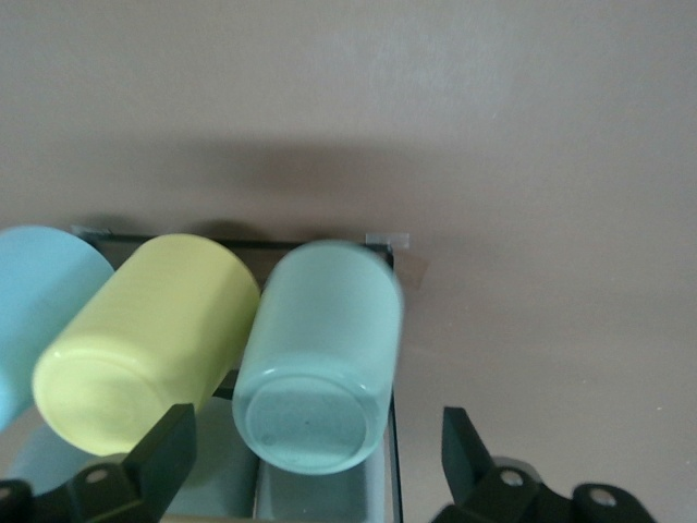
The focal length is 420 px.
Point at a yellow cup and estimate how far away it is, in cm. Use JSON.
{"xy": [156, 340], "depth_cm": 15.1}
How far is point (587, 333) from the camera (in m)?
0.316
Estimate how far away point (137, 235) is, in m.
0.298
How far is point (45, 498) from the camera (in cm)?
10.5
